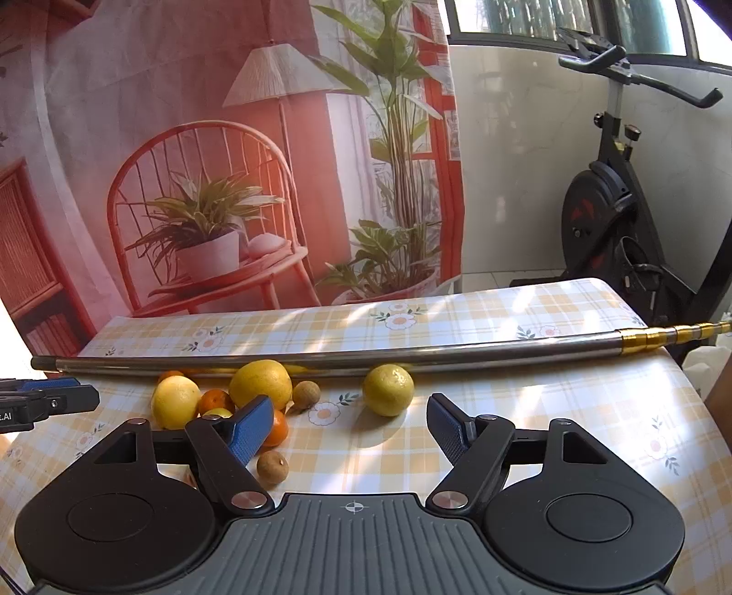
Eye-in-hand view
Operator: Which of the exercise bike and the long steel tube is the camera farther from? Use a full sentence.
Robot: Between the exercise bike and the long steel tube, the one lying at greater depth is the exercise bike.
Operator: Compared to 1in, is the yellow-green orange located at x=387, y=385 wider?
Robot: Yes
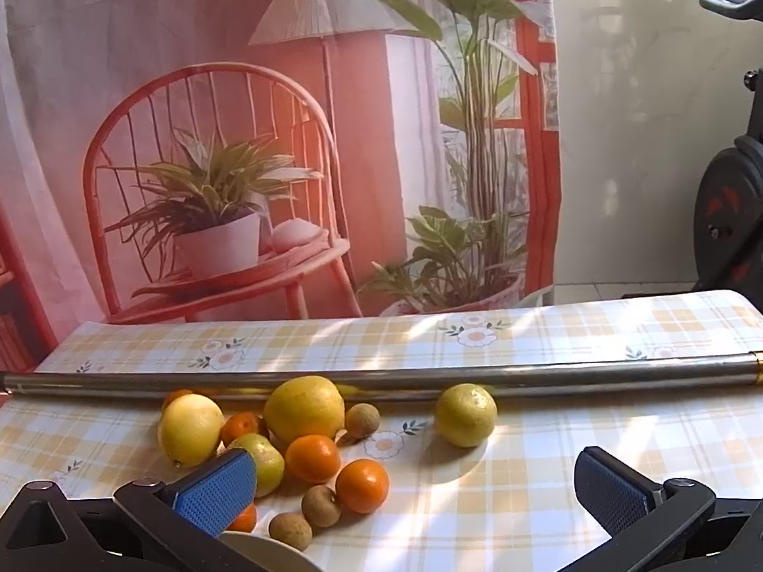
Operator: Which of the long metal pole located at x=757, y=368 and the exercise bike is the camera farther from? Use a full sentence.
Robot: Between the long metal pole located at x=757, y=368 and the exercise bike, the one lying at greater depth is the exercise bike.
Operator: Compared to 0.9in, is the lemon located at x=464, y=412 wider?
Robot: Yes
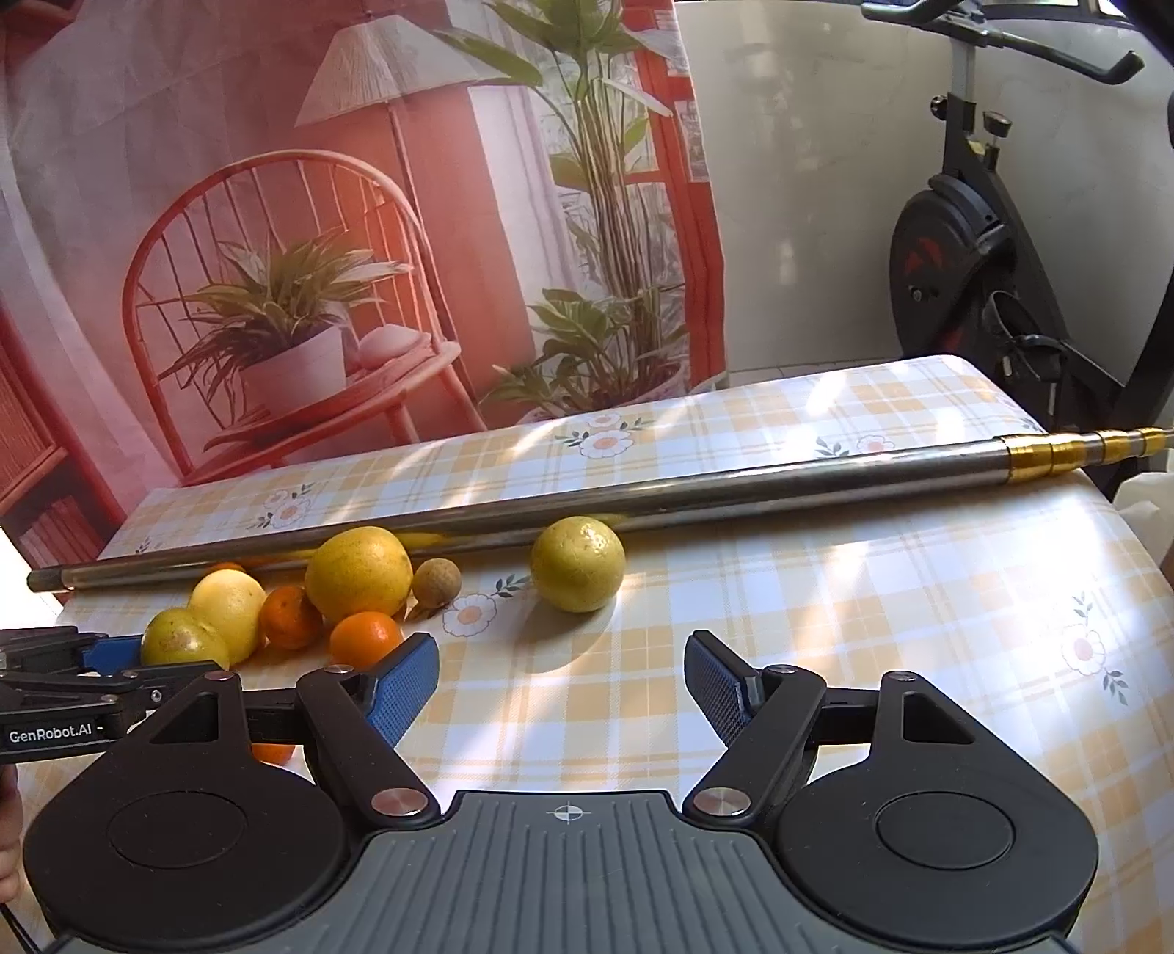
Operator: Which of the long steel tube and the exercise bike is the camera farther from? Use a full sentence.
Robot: Between the long steel tube and the exercise bike, the one lying at greater depth is the exercise bike.
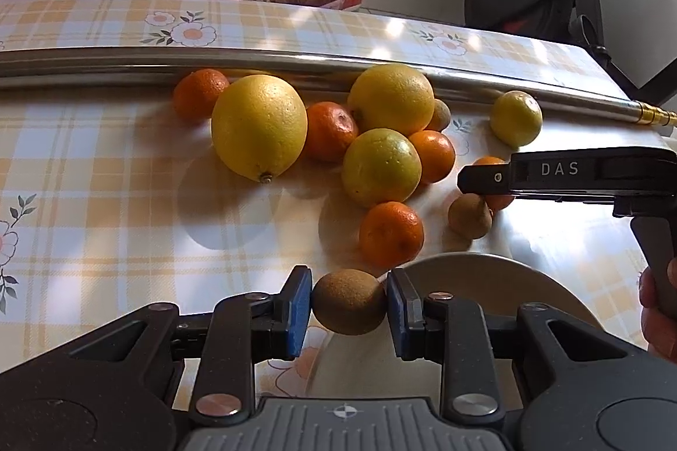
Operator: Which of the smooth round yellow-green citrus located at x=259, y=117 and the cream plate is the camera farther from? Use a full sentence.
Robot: Between the smooth round yellow-green citrus located at x=259, y=117 and the cream plate, the one lying at greater depth is the smooth round yellow-green citrus.
